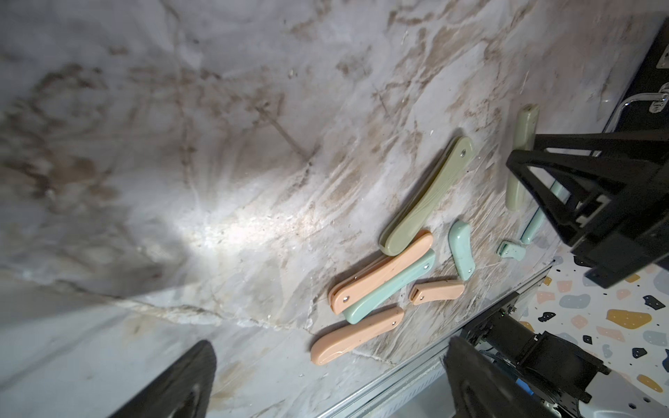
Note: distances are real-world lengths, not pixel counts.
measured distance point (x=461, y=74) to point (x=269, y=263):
161 mm
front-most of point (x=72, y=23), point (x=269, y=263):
Point (x=72, y=23)
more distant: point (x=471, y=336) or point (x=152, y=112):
Point (x=471, y=336)
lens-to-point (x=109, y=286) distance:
94 mm
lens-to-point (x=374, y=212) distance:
159 mm
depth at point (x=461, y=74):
149 mm
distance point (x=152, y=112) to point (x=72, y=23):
24 mm
